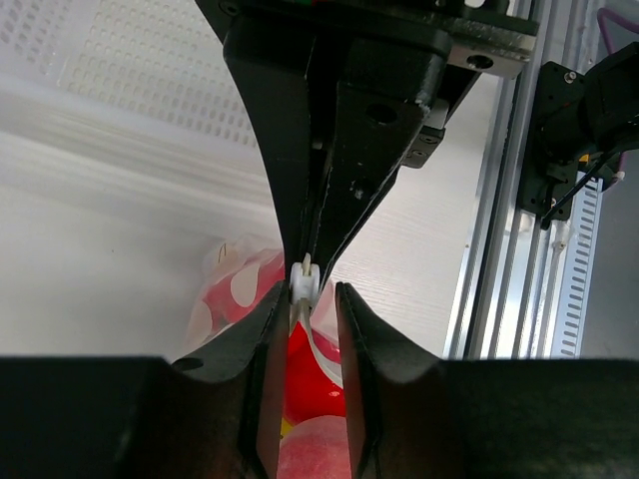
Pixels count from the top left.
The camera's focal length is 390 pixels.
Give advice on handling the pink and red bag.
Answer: Hold it gently, because it looks soft and thin and could tear if pulled hard.
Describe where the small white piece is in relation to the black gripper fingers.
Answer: The small white piece is between the tips of the black gripper fingers near the middle of the photo.
From the camera's point of view, is the spot at (305,282) or the surface at (126,230) farther away?
Answer: the surface at (126,230)
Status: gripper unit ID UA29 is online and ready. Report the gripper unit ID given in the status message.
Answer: UA29
How much distance lies between the spot at (305,282) and the surface at (306,241), point to point?
Answer: 1.5 cm
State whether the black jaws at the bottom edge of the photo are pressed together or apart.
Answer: Apart, with a narrow gap
